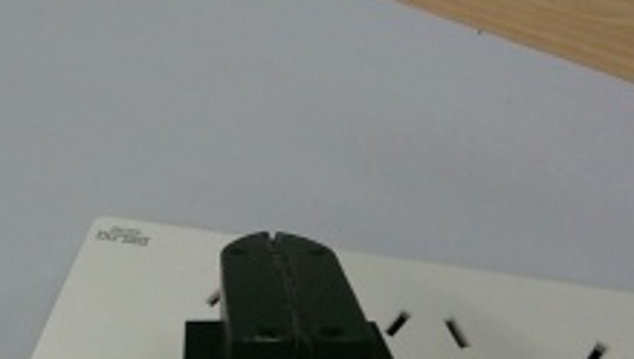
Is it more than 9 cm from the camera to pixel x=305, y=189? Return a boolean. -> true
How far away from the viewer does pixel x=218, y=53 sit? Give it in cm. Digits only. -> 26.4
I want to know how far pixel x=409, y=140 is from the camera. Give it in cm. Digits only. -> 23.1
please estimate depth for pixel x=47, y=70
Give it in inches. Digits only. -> 10.0
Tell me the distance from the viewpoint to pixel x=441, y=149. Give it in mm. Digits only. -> 229
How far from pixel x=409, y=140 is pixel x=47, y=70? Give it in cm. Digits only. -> 14.9
